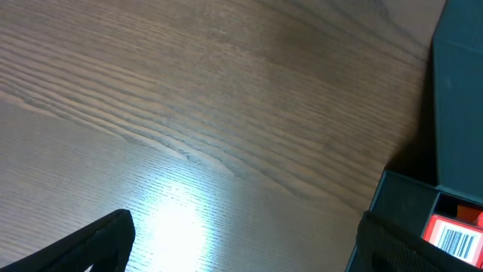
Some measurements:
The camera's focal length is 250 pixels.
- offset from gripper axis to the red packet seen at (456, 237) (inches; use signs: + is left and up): [-8, -5]
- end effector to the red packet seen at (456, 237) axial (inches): 4
